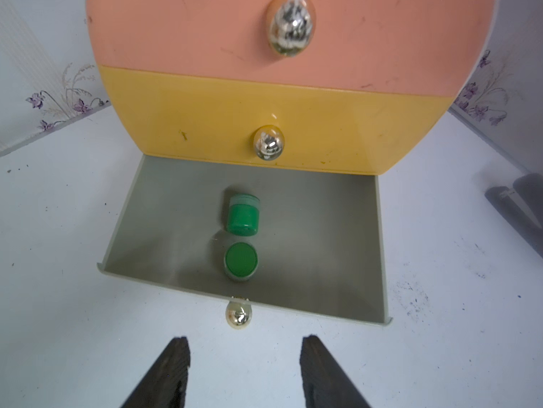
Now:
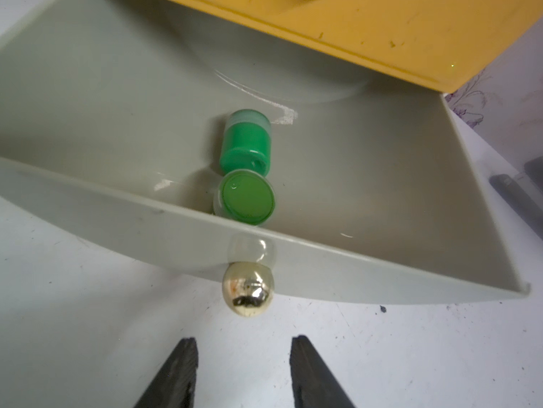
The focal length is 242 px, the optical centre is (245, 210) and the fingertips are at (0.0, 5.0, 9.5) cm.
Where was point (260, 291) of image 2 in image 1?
[243, 316]
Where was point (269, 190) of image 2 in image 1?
[254, 253]
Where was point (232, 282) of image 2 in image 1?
[229, 312]
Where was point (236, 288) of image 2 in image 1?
[231, 315]
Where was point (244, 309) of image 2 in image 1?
[236, 325]
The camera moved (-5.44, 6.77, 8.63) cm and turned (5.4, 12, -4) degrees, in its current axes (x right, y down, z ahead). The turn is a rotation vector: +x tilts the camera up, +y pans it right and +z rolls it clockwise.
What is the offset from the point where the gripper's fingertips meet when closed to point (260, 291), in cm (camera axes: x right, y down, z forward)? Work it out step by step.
Same point in image 1: (243, 316)
Lens distortion: small
With the camera's turn undone = (243, 316) rotated by (-5.4, -12, 4) degrees = (181, 346)
Parallax in x = 181 - 260 = -79 px
Pixels from centre = 181 - 245 = -64 px
Depth = (focal length · move right - pixels from centre · move ahead) / parallax = (242 · (-5.44) - (-64) · 8.63) / (-79) = (-1316.48 - (-552.32)) / (-79) = -764.16 / (-79) = 9.7 cm
Right of the camera ≈ 0.6 cm
Down from the camera ≈ 3.1 cm
From the fingertips = (right, down, depth) - fingertips = (0.6, 3.1, 9.7) - (0.0, 5.0, 9.5) = (0.6, -1.9, 0.2) cm
Would the fingertips close on that exact spot? maybe
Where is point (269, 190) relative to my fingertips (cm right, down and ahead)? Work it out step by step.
Same point in image 1: (254, 253)
Lens distortion: small
With the camera's turn undone = (254, 253) rotated by (-5.4, -12, 4) degrees = (199, 277)
Parallax in y = 277 - 190 = 87 px
Pixels from centre = 277 - 210 = 67 px
Depth = (focal length · move down - pixels from centre · move ahead) / parallax = (242 · 6.77 - 67 · 8.63) / 87 = (1638.34 - 578.21) / 87 = 1060.13 / 87 = 12.2 cm
Right of the camera = (x - centre x) · depth / focal length = (269 - 245) · 12.2 / 242 = 1.2 cm
Down from the camera = (y - centre y) · depth / focal length = (190 - 210) · 12.2 / 242 = -1.0 cm
From the fingertips = (right, down, depth) - fingertips = (1.2, -1.0, 12.2) - (0.0, 5.0, 9.5) = (1.2, -6.0, 2.7) cm
Would the fingertips close on that exact spot? no
